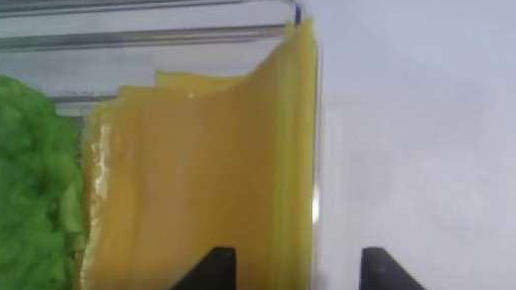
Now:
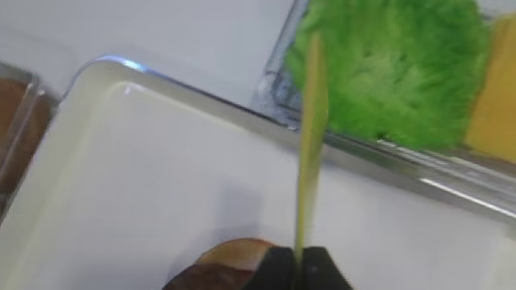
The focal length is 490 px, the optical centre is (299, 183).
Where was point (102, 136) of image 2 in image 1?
out of view
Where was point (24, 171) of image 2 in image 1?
out of view
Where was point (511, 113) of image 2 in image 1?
[135, 277]
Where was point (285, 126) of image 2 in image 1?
out of view
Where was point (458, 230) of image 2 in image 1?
out of view
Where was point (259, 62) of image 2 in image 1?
out of view
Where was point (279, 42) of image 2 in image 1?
out of view
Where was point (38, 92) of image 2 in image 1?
out of view
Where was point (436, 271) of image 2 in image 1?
out of view
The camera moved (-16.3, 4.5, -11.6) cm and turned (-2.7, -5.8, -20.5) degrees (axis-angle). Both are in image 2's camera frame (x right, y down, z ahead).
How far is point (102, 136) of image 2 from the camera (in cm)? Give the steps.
Match in image 1: out of view, so can't triangulate
Estimated depth ≈ 38.2 cm
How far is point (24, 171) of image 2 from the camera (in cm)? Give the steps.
Match in image 1: out of view, so can't triangulate
Estimated depth ≈ 36.5 cm
